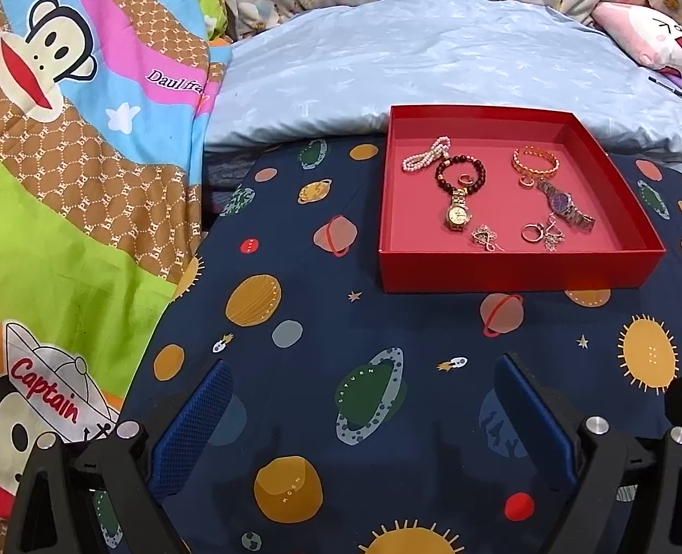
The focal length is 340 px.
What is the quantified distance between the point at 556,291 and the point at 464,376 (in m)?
0.108

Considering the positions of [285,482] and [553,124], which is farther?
[553,124]

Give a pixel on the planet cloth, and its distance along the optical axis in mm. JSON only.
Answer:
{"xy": [361, 343], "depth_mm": 243}

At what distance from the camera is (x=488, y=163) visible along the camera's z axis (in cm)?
34.6

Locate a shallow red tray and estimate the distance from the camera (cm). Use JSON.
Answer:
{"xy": [519, 274], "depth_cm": 22.4}

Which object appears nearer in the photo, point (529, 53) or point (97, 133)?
point (97, 133)

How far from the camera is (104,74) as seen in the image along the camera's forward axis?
1.191ft

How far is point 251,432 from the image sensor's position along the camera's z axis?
21.3 centimetres

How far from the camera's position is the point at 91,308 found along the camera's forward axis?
0.278 metres

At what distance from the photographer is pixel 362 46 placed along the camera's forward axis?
0.581 metres

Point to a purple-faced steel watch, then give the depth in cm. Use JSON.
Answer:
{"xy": [564, 206], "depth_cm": 27.2}

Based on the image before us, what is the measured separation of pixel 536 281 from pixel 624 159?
1.009 ft

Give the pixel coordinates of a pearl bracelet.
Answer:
[426,154]

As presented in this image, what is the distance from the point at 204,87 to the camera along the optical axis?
507 mm

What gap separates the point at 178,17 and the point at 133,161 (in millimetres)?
411

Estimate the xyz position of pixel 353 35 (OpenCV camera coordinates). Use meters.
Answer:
(0.023, -0.573, 0.655)

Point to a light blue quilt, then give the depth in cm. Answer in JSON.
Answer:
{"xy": [415, 63], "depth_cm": 48.2}

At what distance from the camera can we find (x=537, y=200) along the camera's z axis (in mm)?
299

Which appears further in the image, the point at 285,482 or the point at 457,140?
the point at 457,140

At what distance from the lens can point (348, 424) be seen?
0.682ft

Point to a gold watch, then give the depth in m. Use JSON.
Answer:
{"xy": [458, 214], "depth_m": 0.288}

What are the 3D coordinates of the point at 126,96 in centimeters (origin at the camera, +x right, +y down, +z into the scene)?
(-34.4, -27.5, 39.5)

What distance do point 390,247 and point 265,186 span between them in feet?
0.614
